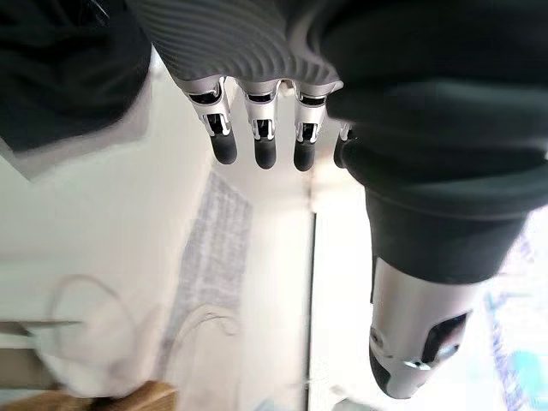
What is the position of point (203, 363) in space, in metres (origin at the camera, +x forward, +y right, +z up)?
(1.022, -0.292, -0.553)

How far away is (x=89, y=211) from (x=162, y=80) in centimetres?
20.0

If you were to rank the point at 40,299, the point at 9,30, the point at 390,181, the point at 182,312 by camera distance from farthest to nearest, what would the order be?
the point at 182,312 > the point at 40,299 > the point at 9,30 > the point at 390,181

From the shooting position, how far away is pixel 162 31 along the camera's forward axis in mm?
70

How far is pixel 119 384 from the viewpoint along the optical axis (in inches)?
19.45

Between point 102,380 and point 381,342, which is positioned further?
point 102,380

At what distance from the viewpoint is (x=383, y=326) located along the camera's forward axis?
0.07 metres

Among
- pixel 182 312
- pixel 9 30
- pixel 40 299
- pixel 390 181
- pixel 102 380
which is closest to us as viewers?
pixel 390 181

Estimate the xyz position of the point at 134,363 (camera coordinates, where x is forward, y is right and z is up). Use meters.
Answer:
(0.486, -0.264, -0.263)

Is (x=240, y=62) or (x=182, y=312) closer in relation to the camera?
(x=240, y=62)

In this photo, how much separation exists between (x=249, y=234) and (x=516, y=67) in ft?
4.64

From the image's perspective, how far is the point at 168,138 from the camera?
37.7 cm

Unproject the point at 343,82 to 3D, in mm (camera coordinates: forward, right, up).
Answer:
(57, 14, 29)

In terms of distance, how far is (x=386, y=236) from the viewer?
0.06 m

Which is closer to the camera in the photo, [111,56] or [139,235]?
[111,56]

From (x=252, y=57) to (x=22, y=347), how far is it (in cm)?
49.9

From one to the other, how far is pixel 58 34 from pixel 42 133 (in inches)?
3.39

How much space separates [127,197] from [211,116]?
242 mm

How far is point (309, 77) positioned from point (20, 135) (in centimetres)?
28.1

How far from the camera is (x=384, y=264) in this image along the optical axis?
0.07 metres

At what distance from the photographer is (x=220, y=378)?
111.0 cm

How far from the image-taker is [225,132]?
151mm

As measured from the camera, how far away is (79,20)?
8.62 inches
